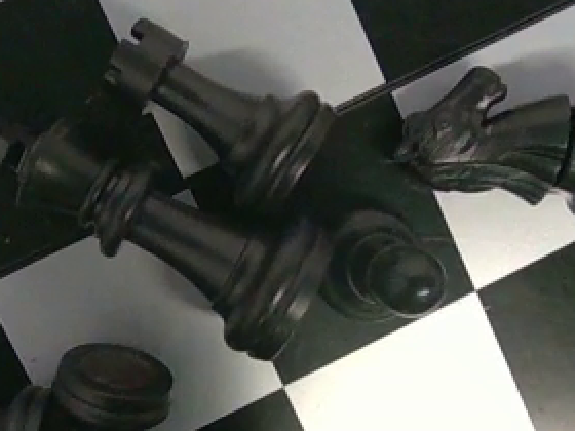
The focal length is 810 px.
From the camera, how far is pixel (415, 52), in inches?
Seen from the camera, pixel (415, 52) lies at a depth of 4.6 in.

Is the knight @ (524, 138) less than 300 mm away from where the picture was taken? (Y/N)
Y

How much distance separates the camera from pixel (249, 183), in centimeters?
From the lens, pixel (249, 183) is about 9.8 cm away.

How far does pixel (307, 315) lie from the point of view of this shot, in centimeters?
Pixel (307, 315) sits 11.5 cm from the camera.

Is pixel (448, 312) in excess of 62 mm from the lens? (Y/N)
Y

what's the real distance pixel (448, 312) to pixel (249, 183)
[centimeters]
The straight-line distance between pixel (448, 312) and pixel (249, 183) is 4.0 cm.

